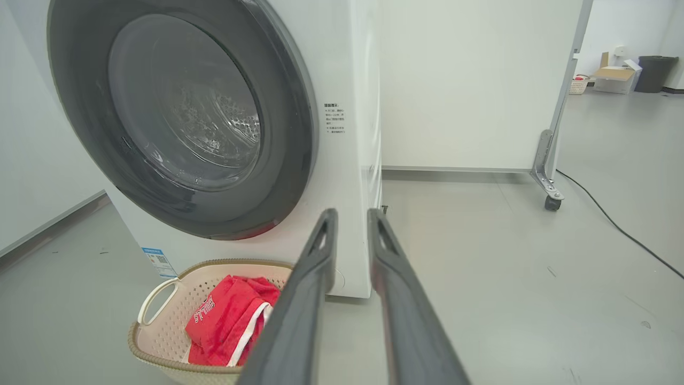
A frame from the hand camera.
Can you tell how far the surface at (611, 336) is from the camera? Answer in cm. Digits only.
49.8

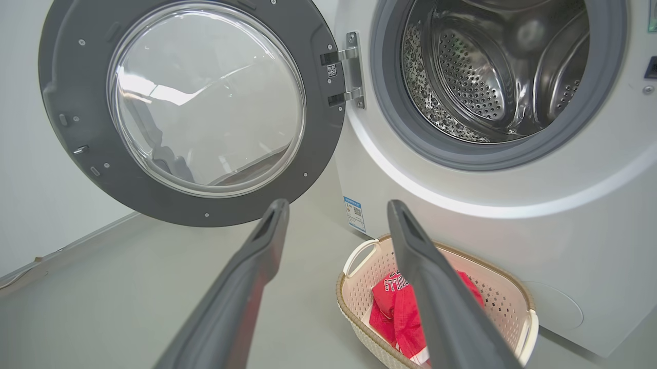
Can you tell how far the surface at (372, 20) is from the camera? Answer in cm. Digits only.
39.7

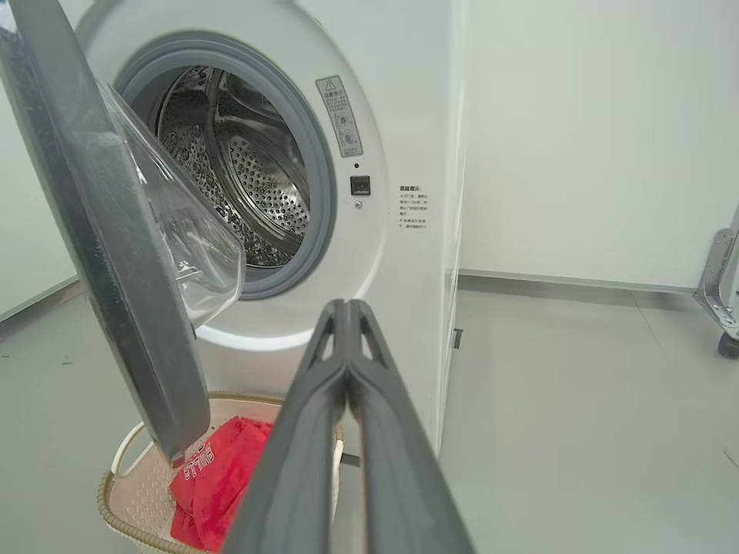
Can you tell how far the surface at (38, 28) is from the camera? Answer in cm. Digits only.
15.7

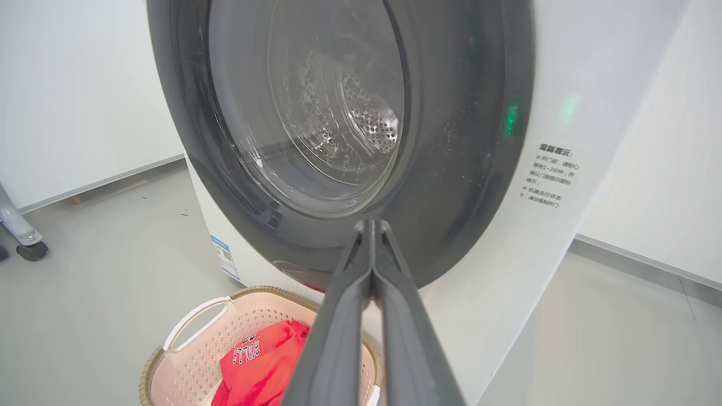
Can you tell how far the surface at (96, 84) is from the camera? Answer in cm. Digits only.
79.7

